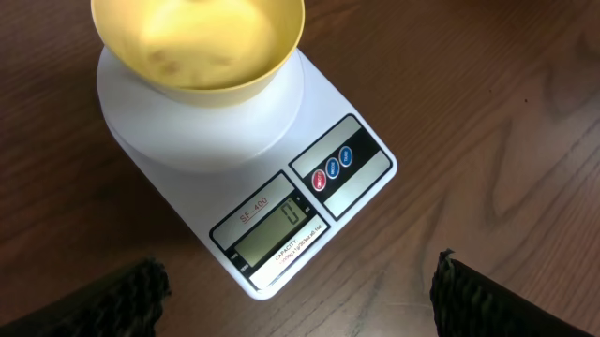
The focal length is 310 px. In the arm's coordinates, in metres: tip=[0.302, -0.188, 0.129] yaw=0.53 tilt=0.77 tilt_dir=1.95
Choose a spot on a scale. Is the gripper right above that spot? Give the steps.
Scale: pixel (267, 168)
Spot straight below the gripper: (274, 269)
Gap right in the picture ≈ -0.009 m
Gap up in the picture ≈ 0.069 m
Picture right, in the arm's axes = (cos(yaw), sin(yaw)) = (cos(0.53), sin(0.53)) = (0.863, 0.506)
Picture up, in the arm's axes = (-sin(yaw), cos(yaw)) = (-0.506, 0.863)
Move = gap right * picture right + gap up * picture up = -0.009 * (0.863, 0.506) + 0.069 * (-0.506, 0.863) = (-0.043, 0.055) m
New position = tip + move = (0.302, -0.188) + (-0.043, 0.055) = (0.259, -0.133) m
Length of the move = sqrt((-0.043)^2 + 0.055^2) = 0.070 m
Lined up (within 0.02 m)? 0.070 >= 0.02, so no
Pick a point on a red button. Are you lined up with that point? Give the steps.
Red button: pixel (320, 178)
Spot straight below the gripper: (274, 269)
Gap right in the picture ≈ 0.030 m
Gap up in the picture ≈ 0.065 m
Picture right, in the arm's axes = (cos(yaw), sin(yaw)) = (cos(0.53), sin(0.53)) = (0.863, 0.506)
Picture up, in the arm's axes = (-sin(yaw), cos(yaw)) = (-0.506, 0.863)
Move = gap right * picture right + gap up * picture up = 0.030 * (0.863, 0.506) + 0.065 * (-0.506, 0.863) = (-0.007, 0.071) m
New position = tip + move = (0.302, -0.188) + (-0.007, 0.071) = (0.295, -0.117) m
Length of the move = sqrt((-0.007)^2 + 0.071^2) = 0.071 m
Lined up (within 0.02 m)? 0.071 >= 0.02, so no
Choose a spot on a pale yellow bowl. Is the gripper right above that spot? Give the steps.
Pale yellow bowl: pixel (207, 48)
Spot straight below the gripper: (274, 269)
Gap right in the picture ≈ -0.055 m
Gap up in the picture ≈ 0.147 m
Picture right, in the arm's axes = (cos(yaw), sin(yaw)) = (cos(0.53), sin(0.53)) = (0.863, 0.506)
Picture up, in the arm's axes = (-sin(yaw), cos(yaw)) = (-0.506, 0.863)
Move = gap right * picture right + gap up * picture up = -0.055 * (0.863, 0.506) + 0.147 * (-0.506, 0.863) = (-0.122, 0.099) m
New position = tip + move = (0.302, -0.188) + (-0.122, 0.099) = (0.180, -0.089) m
Length of the move = sqrt((-0.122)^2 + 0.099^2) = 0.157 m
Lined up (within 0.02 m)? 0.157 >= 0.02, so no
